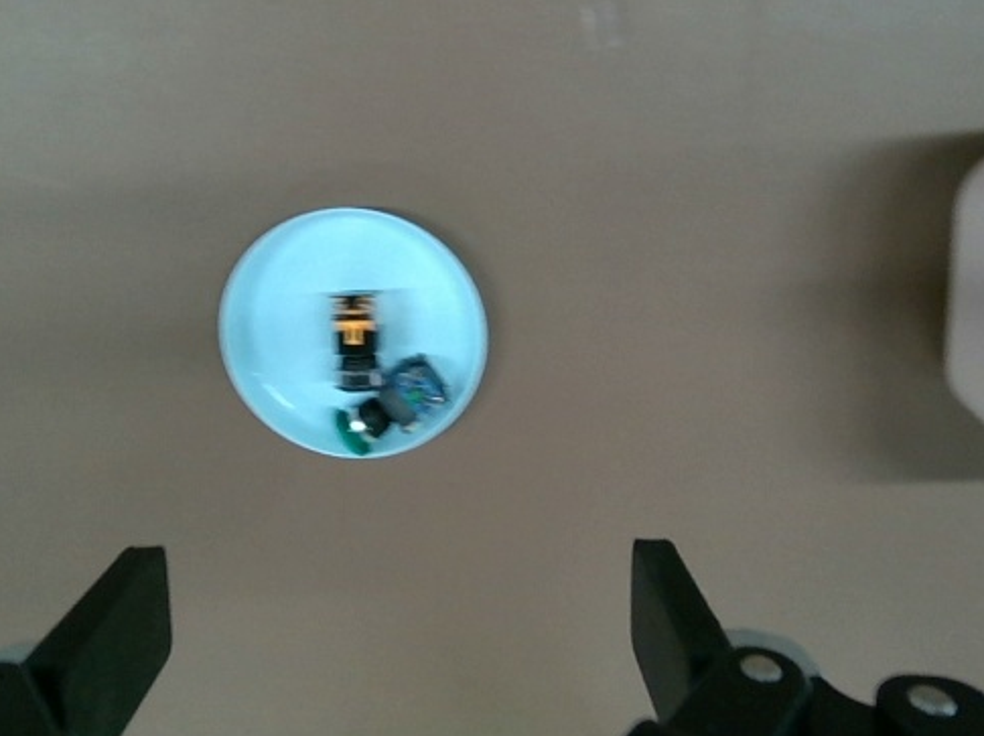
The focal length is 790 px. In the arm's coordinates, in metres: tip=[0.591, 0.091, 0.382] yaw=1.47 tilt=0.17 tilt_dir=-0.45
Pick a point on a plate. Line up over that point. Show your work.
Plate: at (323, 254)
Where the gripper would land: (472, 215)
Gap right in the picture: about -0.104 m
Gap up in the picture: about -0.025 m
Picture right, in the arm's axes = (cos(yaw), sin(yaw)) = (cos(1.47), sin(1.47)) = (0.101, 0.995)
Picture up, in the arm's axes = (-sin(yaw), cos(yaw)) = (-0.995, 0.101)
Move = gap right * picture right + gap up * picture up = -0.104 * (0.101, 0.995) + (-0.025) * (-0.995, 0.101) = (0.014, -0.106) m
Target = tip + move = (0.591, 0.091) + (0.014, -0.106) = (0.605, -0.015) m
Distance to move = sqrt(0.014^2 + (-0.106)^2) = 0.107 m
Lined up before moving (within 0.02 m)? 0.107 >= 0.02, so no
